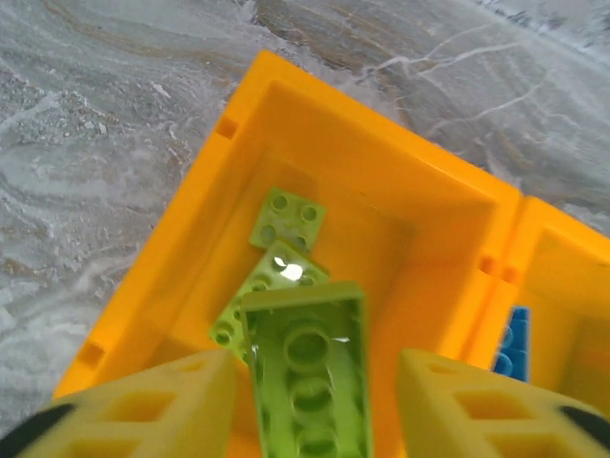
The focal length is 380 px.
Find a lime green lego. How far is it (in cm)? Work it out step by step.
Position in the image: (291, 218)
Edges: (259, 214), (316, 236)
Size in pixels = √((316 − 259)² + (236 − 214)²) = 61 px
True size ≈ 3.2 cm
Distance = focal length × true size / size in pixels = 380 × 3.2 / 61 = 19.9 cm
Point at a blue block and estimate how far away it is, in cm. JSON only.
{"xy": [511, 363], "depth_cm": 19.5}
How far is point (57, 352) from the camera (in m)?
0.188
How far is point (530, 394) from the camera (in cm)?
6.6
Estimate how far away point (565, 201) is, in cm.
24.2
